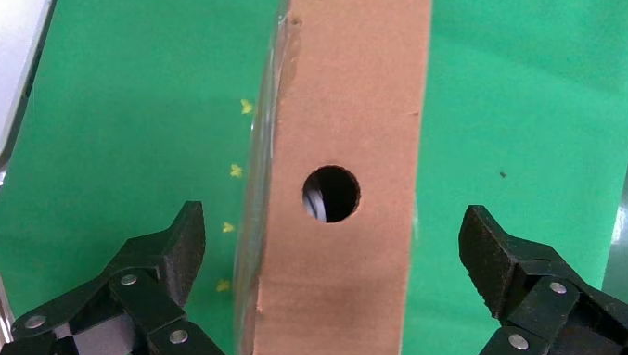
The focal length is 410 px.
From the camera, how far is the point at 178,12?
1.233 ft

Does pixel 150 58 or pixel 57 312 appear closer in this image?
pixel 57 312

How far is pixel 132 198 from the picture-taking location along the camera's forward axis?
1.172ft

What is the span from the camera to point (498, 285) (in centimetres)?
12.0

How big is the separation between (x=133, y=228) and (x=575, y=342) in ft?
1.12

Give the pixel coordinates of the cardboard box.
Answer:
(345, 133)

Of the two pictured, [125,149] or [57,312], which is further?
[125,149]

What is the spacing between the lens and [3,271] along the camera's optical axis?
13.30 inches

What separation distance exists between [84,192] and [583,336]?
371 millimetres

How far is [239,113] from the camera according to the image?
37.6cm

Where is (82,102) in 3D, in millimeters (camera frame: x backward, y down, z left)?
(-358, -67, 206)

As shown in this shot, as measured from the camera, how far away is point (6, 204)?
1.124 ft

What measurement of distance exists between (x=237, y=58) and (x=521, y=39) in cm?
28.8

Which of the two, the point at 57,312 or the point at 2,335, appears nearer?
the point at 57,312

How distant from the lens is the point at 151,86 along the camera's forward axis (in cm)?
36.7

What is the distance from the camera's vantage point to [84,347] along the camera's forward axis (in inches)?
3.53

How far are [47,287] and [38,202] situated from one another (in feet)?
0.24

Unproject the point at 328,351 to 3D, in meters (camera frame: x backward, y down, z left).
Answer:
(-0.131, 0.058, -0.005)
